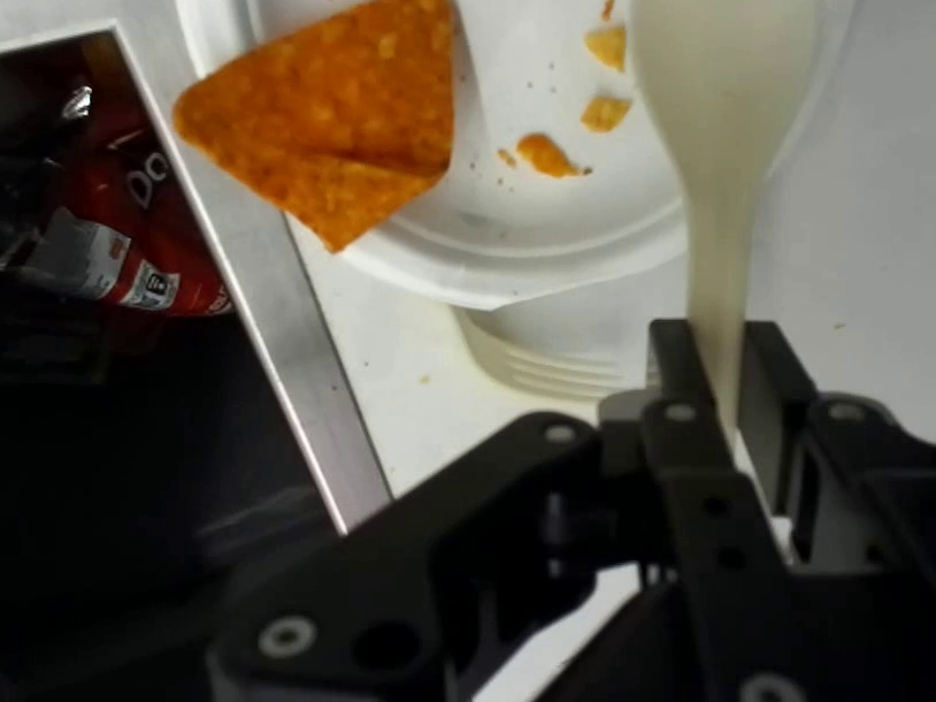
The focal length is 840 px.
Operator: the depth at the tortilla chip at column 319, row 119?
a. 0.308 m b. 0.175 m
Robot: b
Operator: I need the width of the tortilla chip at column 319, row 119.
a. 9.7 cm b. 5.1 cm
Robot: b
